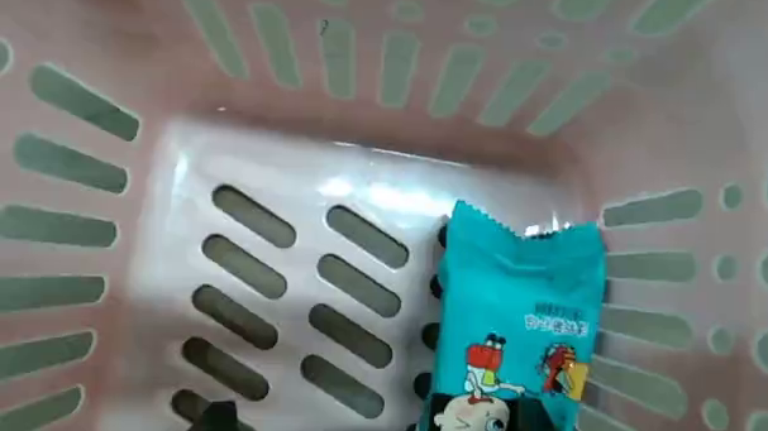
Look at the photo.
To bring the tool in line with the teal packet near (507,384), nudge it right.
